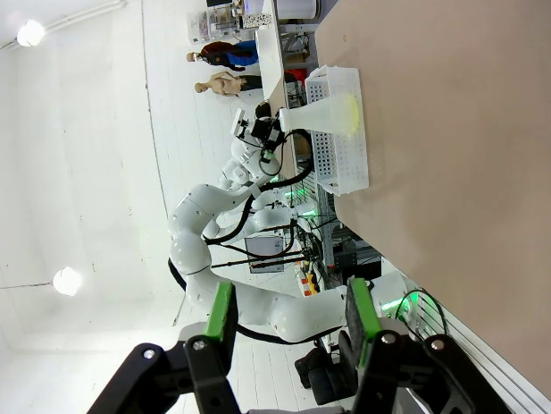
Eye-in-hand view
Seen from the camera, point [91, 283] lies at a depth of 4.33 m.
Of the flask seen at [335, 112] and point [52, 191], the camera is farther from point [52, 191].
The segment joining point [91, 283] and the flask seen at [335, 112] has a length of 4.90 m.
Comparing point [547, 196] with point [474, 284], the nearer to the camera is point [547, 196].
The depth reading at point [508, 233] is 0.30 m.
